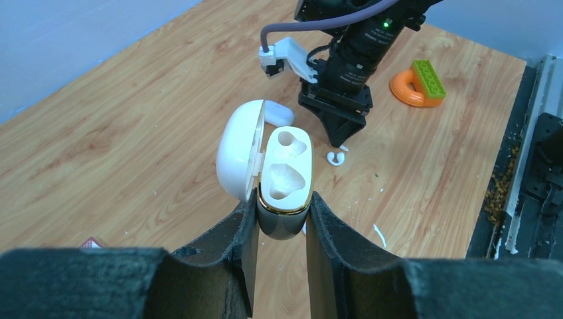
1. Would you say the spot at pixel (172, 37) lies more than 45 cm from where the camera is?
Yes
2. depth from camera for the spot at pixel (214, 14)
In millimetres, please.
657 mm
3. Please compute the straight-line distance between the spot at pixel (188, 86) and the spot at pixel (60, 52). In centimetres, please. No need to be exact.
22 cm
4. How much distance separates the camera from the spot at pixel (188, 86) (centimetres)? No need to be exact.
53 cm
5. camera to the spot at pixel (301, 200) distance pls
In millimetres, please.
112 mm
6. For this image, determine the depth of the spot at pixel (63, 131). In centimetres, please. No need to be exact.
46 cm
